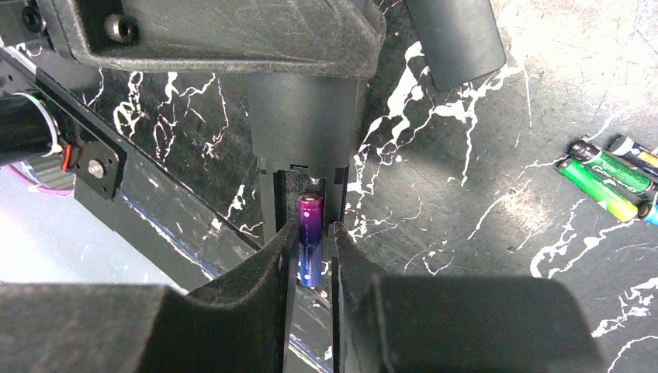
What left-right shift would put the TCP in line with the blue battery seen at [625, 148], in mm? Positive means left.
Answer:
-156
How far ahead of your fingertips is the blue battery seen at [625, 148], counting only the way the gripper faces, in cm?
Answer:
4
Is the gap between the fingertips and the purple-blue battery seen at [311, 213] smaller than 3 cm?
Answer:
Yep.
